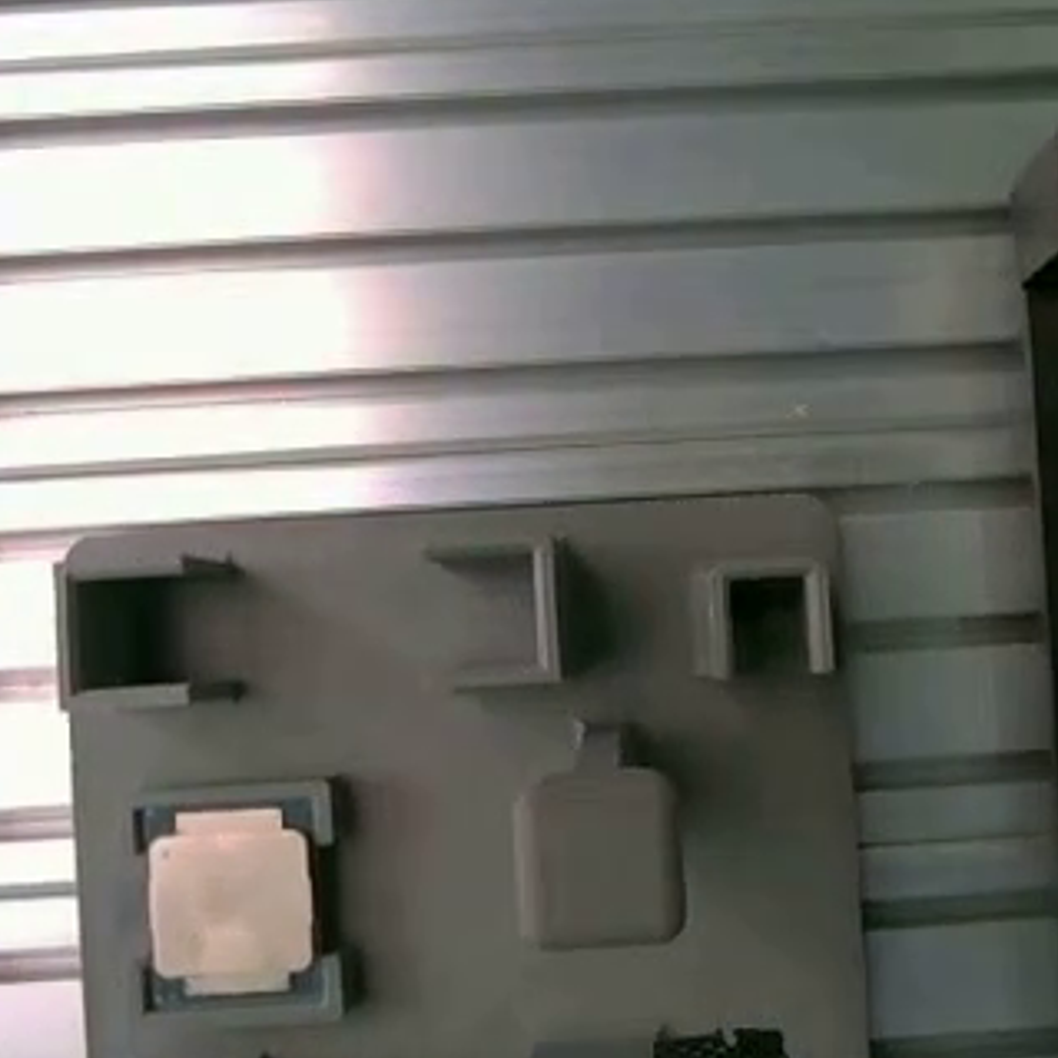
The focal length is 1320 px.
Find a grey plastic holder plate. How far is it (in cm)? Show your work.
Location: (393, 671)
Opposite edges: (85, 908), (856, 856)
Size in the image = √((856 - 85)² + (908 - 856)²) = 773 px
Real size ≈ 21.7 cm
Distance from the camera = focal length · real size / size in the image = 1320 · 21.7 / 773 = 37.1 cm
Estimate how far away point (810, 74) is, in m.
0.384
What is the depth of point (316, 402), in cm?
37.9
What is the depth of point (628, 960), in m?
0.369
